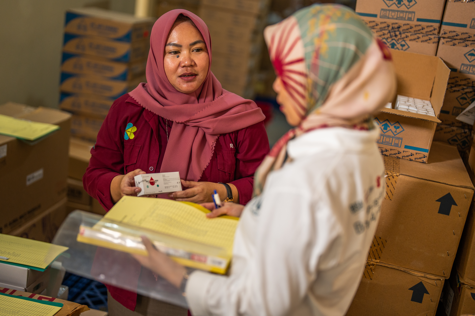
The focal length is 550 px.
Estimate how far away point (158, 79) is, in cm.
161.4
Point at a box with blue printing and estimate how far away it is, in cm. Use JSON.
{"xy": [407, 123], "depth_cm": 165.8}
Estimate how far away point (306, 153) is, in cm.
101.1
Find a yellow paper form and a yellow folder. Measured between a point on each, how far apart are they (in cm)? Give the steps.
Yellow paper form: pixel (174, 221), depth ≈ 119.1 cm
Yellow folder: pixel (166, 231), depth ≈ 115.5 cm
Offset across the image ≈ 2.2 cm
Depth offset = 119.1 - 115.5 = 3.6 cm
Total distance = sqrt(offset across the image^2 + depth offset^2) = sqrt(2.2^2 + 3.6^2) = 4.2 cm
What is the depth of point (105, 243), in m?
1.14
